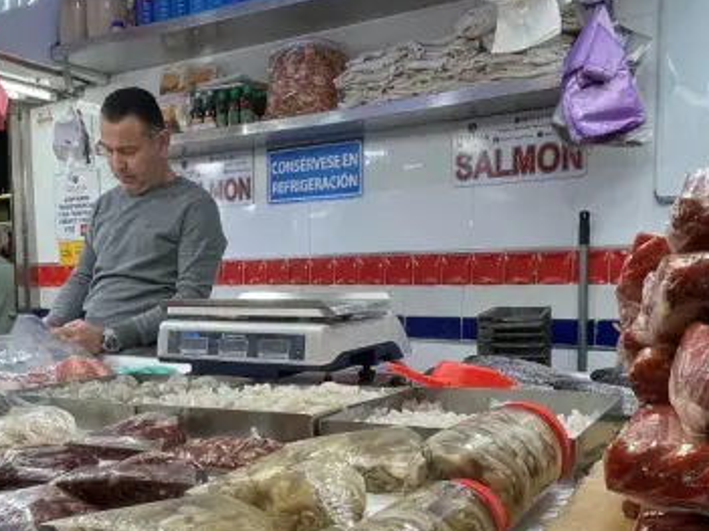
[request] Roughly how long would you say the purple plastic bag @ (x=596, y=85) is?
(A) 0.68 m (B) 0.15 m (C) 0.32 m (D) 1.47 m
[reply] C
[request] Do you know how wide the purple plastic bag @ (x=596, y=85) is?
(A) 0.16 m (B) 0.04 m (C) 0.08 m
[reply] A
